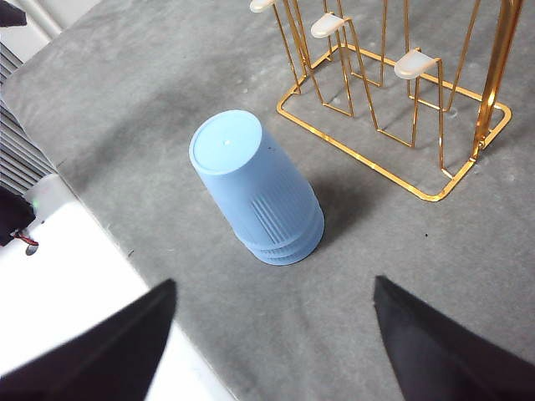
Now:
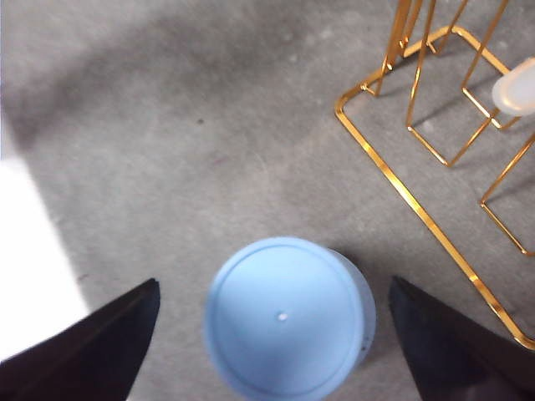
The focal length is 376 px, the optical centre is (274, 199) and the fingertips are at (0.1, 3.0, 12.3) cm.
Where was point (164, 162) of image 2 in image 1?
[174, 172]
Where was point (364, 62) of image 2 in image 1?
[289, 79]
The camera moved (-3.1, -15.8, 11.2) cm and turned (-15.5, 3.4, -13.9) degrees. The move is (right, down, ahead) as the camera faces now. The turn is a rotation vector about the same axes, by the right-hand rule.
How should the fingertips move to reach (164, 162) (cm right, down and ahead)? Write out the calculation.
Match in image 1: (174, 172)
Lens distortion: small
Without the rotation = (174, 172) rotated by (15.5, -3.4, 13.9) degrees = (165, 36)
Shift in y = 36 - 162 = -126 px
Pixels from centre = 36 - 199 = -163 px
Depth = (focal length × move down - pixels from centre × move ahead) / shift = (376 × (-15.8) - (-163) × 11.2) / (-126) = (-5940.8 - (-1825.6)) / (-126) = -4115.2 / (-126) = 32.7 cm
Right of the camera = (x - centre x) × depth / focal length = (164 - 274) × 32.7 / 376 = -9.6 cm
Down from the camera = (y - centre y) × depth / focal length = (162 - 199) × 32.7 / 376 = -3.2 cm
Offset = (right, down, depth) - fingertips = (-9.6, -3.2, 32.7) - (0.1, 3.0, 12.3) = (-9.7, -6.2, 20.4) cm
Is that point where the fingertips would close? no
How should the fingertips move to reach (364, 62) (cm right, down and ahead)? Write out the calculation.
Match in image 1: (289, 79)
Lens distortion: small
Without the rotation = (289, 79) rotated by (15.5, -3.4, 13.9) degrees = (313, -40)
Shift in y = -40 - 62 = -102 px
Pixels from centre = -40 - 199 = -239 px
Depth = (focal length × move down - pixels from centre × move ahead) / shift = (376 × (-15.8) - (-239) × 11.2) / (-102) = (-5940.8 - (-2676.8)) / (-102) = -3264 / (-102) = 32.0 cm
Right of the camera = (x - centre x) × depth / focal length = (364 - 274) × 32.0 / 376 = 7.7 cm
Down from the camera = (y - centre y) × depth / focal length = (62 - 199) × 32.0 / 376 = -11.7 cm
Offset = (right, down, depth) - fingertips = (7.7, -11.7, 32.0) - (0.1, 3.0, 12.3) = (7.6, -14.7, 19.7) cm
Is that point where the fingertips would close? no
